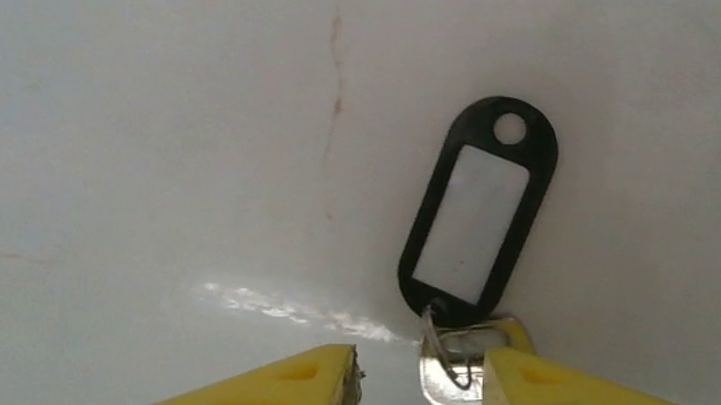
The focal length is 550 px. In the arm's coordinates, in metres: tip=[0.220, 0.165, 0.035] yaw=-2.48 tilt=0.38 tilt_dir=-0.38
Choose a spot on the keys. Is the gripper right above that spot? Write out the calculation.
Keys: at (479, 208)
Going straight down, the gripper lands at: (439, 325)
Gap right in the image: about 0.007 m
Gap up in the image: about 0.025 m
Image right, in the arm's axes = (cos(yaw), sin(yaw)) = (cos(-2.48), sin(-2.48)) = (-0.789, -0.614)
Image up, in the arm's axes = (-sin(yaw), cos(yaw)) = (0.614, -0.789)
Move = gap right * image right + gap up * image up = 0.007 * (-0.789, -0.614) + 0.025 * (0.614, -0.789) = (0.010, -0.024) m
Target = tip + move = (0.220, 0.165) + (0.010, -0.024) = (0.230, 0.141) m
Distance to move = sqrt(0.010^2 + (-0.024)^2) = 0.026 m
Lined up (within 0.02 m)? 0.026 >= 0.02, so no
